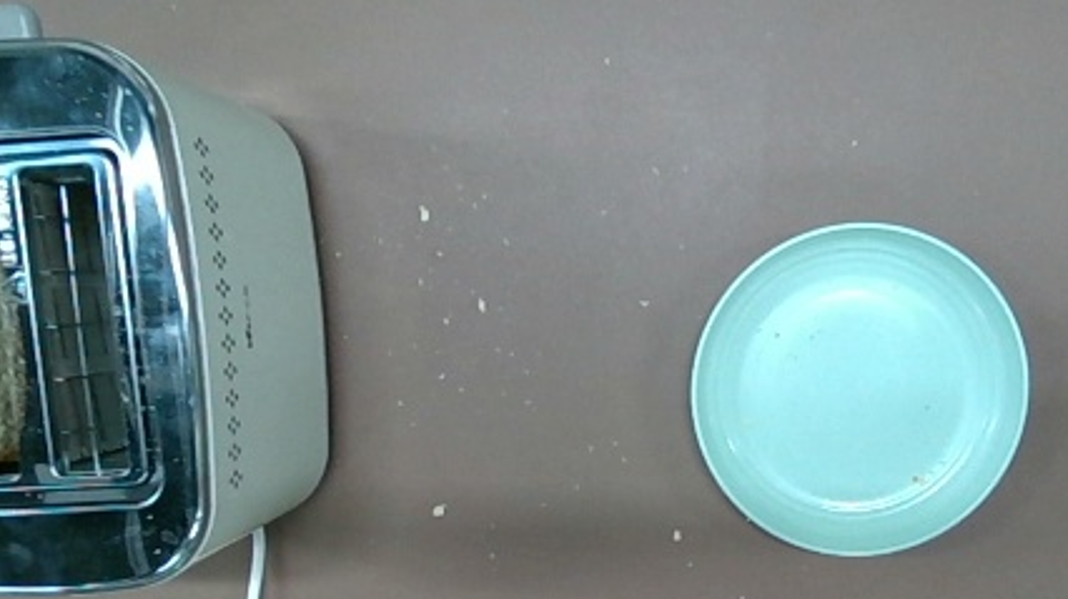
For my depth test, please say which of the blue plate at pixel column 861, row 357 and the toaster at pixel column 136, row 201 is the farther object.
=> The blue plate
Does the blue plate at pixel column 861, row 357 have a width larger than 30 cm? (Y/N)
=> N
